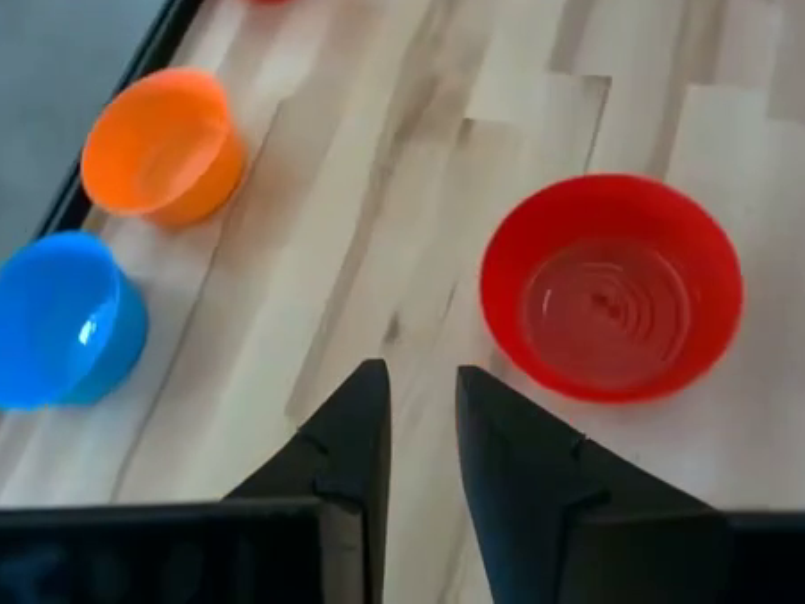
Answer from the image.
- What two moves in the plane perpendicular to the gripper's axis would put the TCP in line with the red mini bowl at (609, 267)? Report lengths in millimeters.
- It's 120 mm to the right and 44 mm down in the gripper's frame.
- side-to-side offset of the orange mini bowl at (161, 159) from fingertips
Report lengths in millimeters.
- Looks like 178 mm to the left.
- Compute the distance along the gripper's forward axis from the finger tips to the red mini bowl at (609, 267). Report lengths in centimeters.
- 21.0 cm in the pointing direction.
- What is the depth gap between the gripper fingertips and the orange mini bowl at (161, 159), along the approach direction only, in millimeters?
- Looks like 359 mm.
